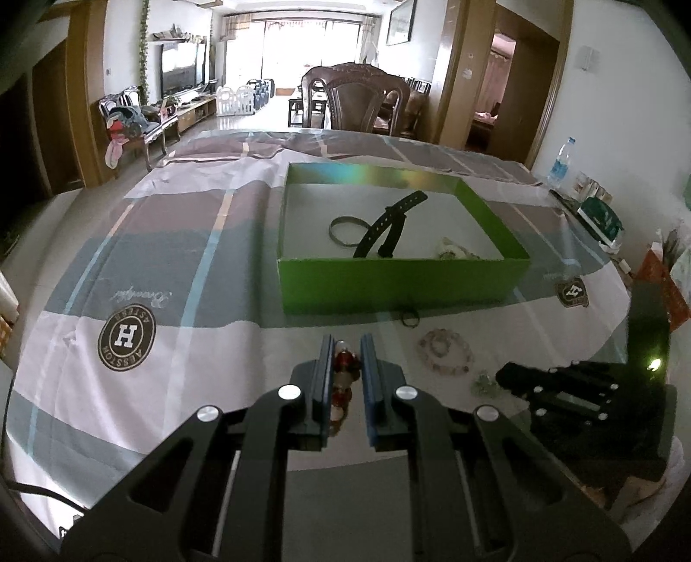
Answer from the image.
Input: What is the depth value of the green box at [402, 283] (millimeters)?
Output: 241 mm.
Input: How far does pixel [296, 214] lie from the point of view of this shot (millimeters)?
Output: 366 mm.
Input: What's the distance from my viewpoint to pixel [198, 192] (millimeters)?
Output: 404 mm.
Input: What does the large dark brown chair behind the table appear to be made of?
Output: Wood, it appears.
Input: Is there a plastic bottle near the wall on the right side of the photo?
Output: Yes, there is.
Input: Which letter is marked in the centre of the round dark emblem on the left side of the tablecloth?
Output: The letter H.
